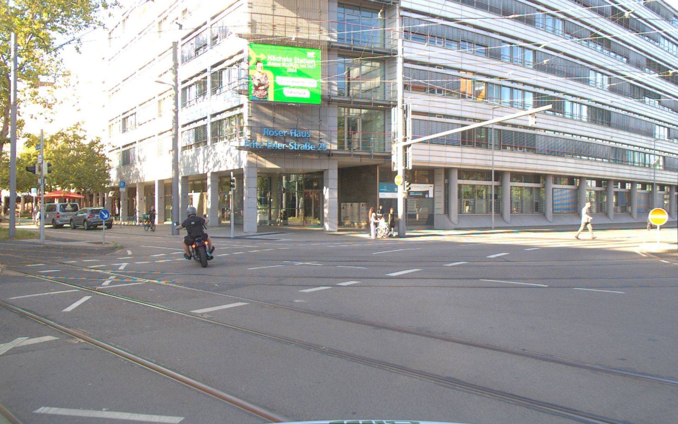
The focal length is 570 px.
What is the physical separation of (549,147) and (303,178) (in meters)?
21.2

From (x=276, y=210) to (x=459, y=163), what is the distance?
14.0 metres

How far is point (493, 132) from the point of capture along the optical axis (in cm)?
4240

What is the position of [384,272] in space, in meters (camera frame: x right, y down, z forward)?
(0.93, 1.41, 13.20)

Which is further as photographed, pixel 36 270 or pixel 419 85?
pixel 419 85

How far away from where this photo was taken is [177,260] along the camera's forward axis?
1616 centimetres

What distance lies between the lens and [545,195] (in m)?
48.7

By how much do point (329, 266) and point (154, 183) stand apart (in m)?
45.2

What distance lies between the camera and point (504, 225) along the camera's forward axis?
44.3 meters

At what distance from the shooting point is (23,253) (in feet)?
62.0

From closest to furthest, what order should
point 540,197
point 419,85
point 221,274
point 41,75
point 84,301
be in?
point 84,301
point 221,274
point 41,75
point 419,85
point 540,197

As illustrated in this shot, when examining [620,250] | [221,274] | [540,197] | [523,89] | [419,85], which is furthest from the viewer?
[540,197]

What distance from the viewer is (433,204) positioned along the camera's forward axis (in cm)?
4220

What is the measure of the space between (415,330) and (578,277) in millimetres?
5899

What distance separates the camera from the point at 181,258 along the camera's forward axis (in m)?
16.9

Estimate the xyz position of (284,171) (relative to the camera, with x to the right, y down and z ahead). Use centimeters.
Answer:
(-414, -247, 3943)

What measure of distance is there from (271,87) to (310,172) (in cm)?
915

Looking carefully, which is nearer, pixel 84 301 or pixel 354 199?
pixel 84 301

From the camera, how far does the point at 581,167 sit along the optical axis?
167 feet

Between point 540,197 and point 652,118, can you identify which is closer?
point 540,197

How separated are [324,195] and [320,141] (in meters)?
3.67

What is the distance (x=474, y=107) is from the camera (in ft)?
137

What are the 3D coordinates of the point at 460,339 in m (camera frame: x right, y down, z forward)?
(1.31, 1.41, 6.43)
